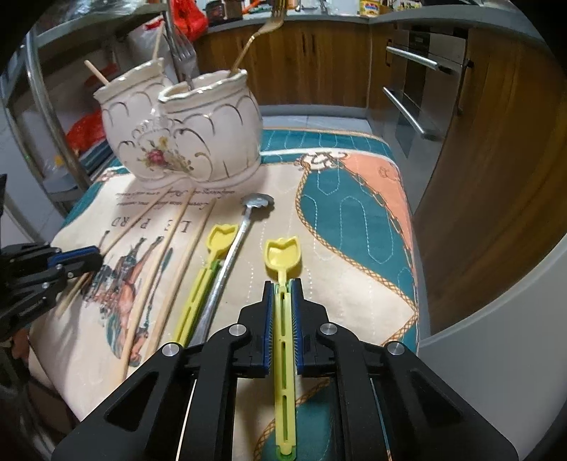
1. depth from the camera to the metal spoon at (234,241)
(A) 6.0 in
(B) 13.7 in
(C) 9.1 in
A
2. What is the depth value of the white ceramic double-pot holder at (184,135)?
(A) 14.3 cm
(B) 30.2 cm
A
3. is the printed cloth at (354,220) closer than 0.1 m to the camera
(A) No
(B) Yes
A
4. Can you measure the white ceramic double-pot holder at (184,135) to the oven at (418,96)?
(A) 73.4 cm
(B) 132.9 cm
A
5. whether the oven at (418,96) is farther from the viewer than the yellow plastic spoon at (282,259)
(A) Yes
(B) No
A
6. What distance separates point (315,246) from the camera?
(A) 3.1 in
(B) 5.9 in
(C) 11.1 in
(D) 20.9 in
B
